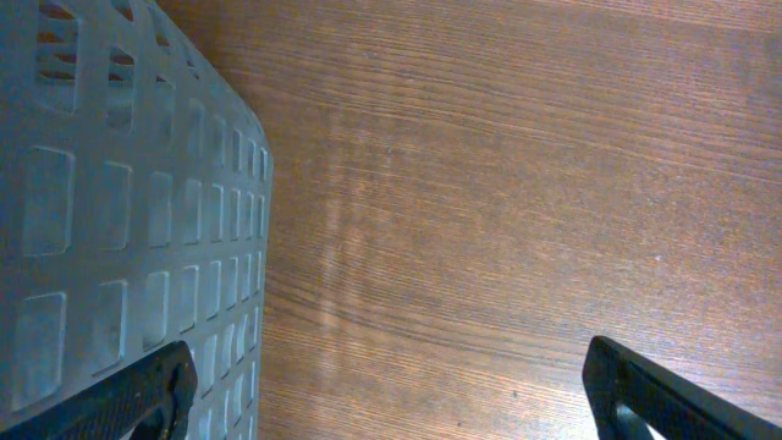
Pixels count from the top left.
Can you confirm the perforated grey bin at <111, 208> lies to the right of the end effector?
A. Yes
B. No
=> B
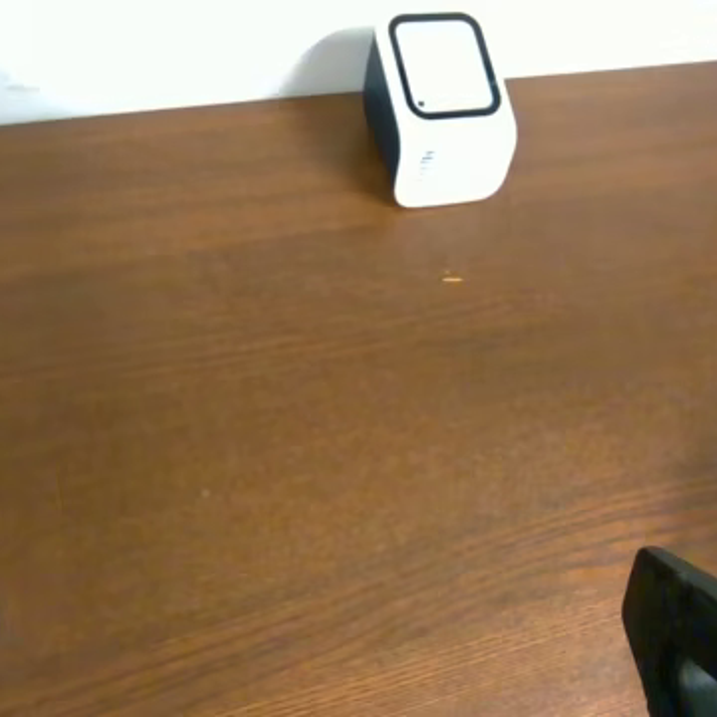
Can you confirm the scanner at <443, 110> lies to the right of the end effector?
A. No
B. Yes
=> B
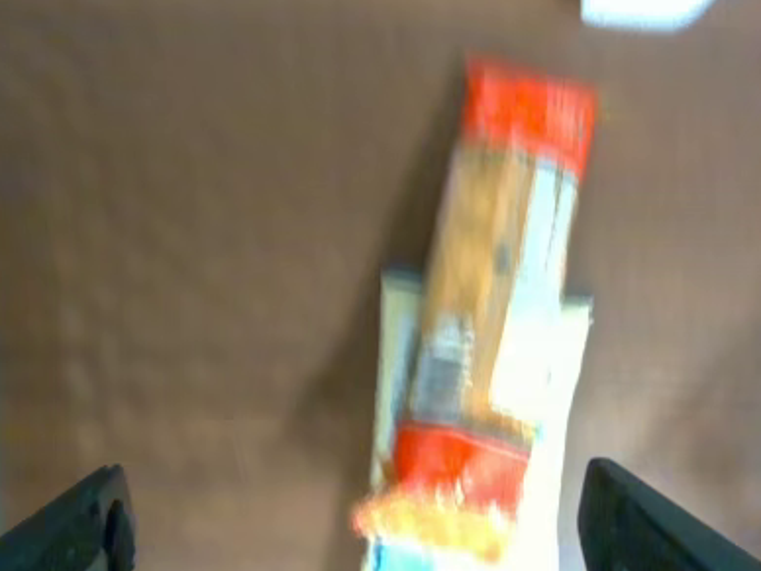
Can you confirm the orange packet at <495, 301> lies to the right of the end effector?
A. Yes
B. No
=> A
